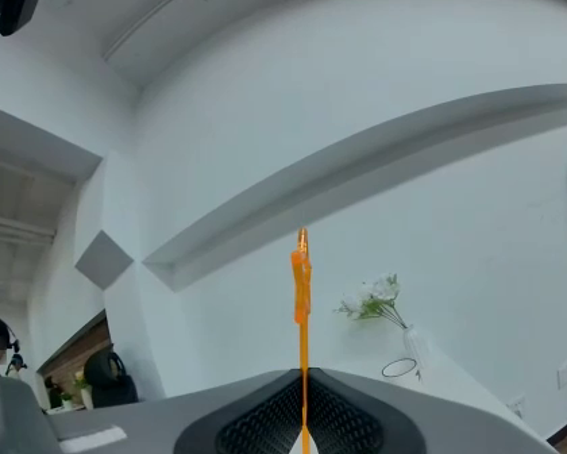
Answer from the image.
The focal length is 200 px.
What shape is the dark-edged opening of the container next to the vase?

Round, seen as an oval

Along the viewing direction, how far away is point (261, 166)? Report lengths in cm. Leave out the unit.

71.3

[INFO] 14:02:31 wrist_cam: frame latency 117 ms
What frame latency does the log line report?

The log line reports a frame latency of 117 ms.

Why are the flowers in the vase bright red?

They aren't red; the flowers are white.

please estimate depth for the cup at (400, 366)
Report lengths in cm. Leave out the unit.

32.6

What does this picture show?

A gripper with dark textured pads is at the bottom of the view with a thin orange item upright between them, in a pale room with flowers in a vase.

Can you tell me which is farther away, point (313, 176) or point (149, 137)?

point (149, 137)

